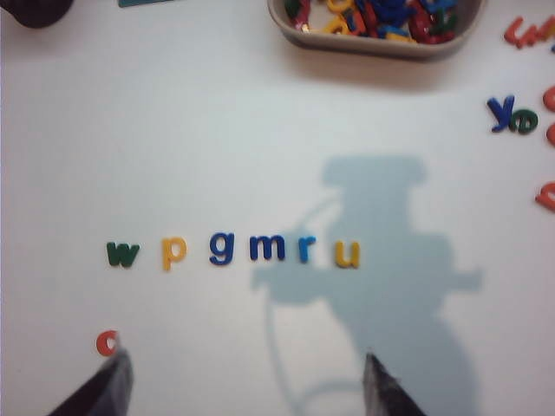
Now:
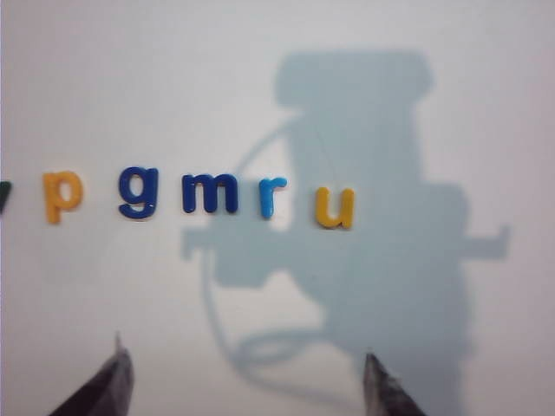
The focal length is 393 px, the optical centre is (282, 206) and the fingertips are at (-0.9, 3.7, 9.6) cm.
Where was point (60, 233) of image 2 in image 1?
[170, 277]
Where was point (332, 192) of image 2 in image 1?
[345, 244]
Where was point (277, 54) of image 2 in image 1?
[320, 158]
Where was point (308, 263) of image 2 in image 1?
[332, 291]
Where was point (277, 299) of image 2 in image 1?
[313, 317]
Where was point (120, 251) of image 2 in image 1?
[208, 288]
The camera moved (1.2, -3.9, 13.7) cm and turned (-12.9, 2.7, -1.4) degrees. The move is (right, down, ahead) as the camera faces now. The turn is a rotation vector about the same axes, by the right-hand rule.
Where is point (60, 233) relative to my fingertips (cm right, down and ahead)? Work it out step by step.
Match in image 1: (170, 277)
Lens distortion: small
With the camera's turn undone = (170, 277) rotated by (12.9, -2.7, 1.4) degrees = (151, 185)
Parallax in x = 151 - 60 = 91 px
Pixels from centre = 151 - 282 = -131 px
Depth = (focal length × move right - pixels from centre × move ahead) / parallax = (393 × 1.2 - (-131) × 13.7) / 91 = (471.6 - (-1794.7)) / 91 = 2266.3 / 91 = 24.9 cm
Right of the camera = (x - centre x) × depth / focal length = (60 - 282) × 24.9 / 393 = -14.1 cm
Down from the camera = (y - centre y) × depth / focal length = (233 - 206) × 24.9 / 393 = 1.7 cm
From the fingertips = (right, down, depth) - fingertips = (-14.1, 1.7, 24.9) - (-0.9, 3.7, 9.6) = (-13.2, -2.0, 15.3) cm
Between the fingers? no
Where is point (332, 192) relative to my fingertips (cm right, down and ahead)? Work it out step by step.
Match in image 1: (345, 244)
Lens distortion: small
With the camera's turn undone = (345, 244) rotated by (12.9, -2.7, 1.4) degrees = (326, 156)
Parallax in y = 156 - 192 = -36 px
Pixels from centre = 156 - 206 = -50 px
Depth = (focal length × move down - pixels from centre × move ahead) / parallax = (393 × (-3.9) - (-50) × 13.7) / (-36) = (-1532.7 - (-685)) / (-36) = -847.7 / (-36) = 23.5 cm
Right of the camera = (x - centre x) × depth / focal length = (332 - 282) × 23.5 / 393 = 3.0 cm
Down from the camera = (y - centre y) × depth / focal length = (192 - 206) × 23.5 / 393 = -0.8 cm
From the fingertips = (right, down, depth) - fingertips = (3.0, -0.8, 23.5) - (-0.9, 3.7, 9.6) = (3.9, -4.5, 13.9) cm
Between the fingers? no
